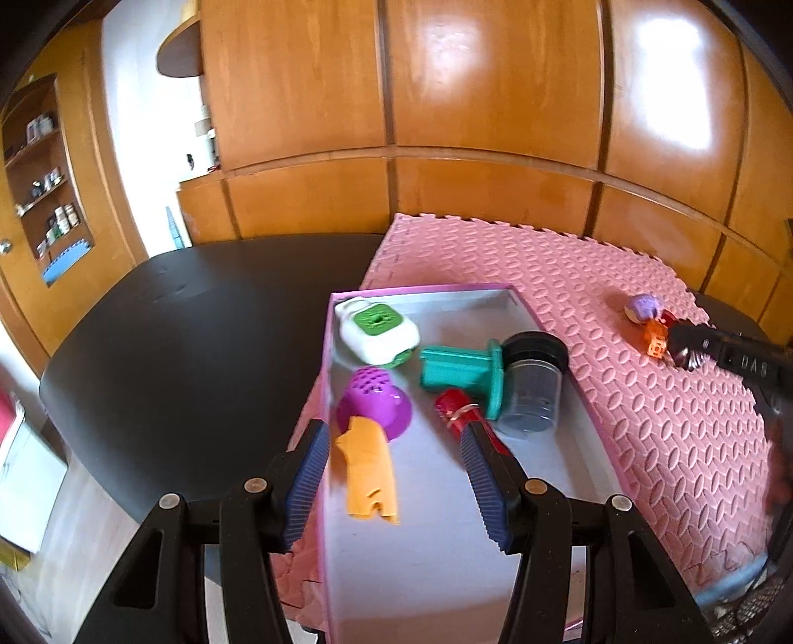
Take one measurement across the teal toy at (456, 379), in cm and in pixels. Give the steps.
Real size ≈ 6.1 cm
Opposite edges: (420, 380), (503, 379)
Apparent size = √((503 − 420)² + (380 − 379)²) = 83 px
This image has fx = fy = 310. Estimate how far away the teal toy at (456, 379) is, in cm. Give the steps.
Depth = focal length × real size / apparent size = 310 × 6.1 / 83 = 22.8 cm
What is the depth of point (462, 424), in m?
0.19
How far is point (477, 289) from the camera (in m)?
0.30
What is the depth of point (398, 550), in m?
0.15
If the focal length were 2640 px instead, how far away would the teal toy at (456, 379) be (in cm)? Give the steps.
Depth = focal length × real size / apparent size = 2640 × 6.1 / 83 = 194.0 cm
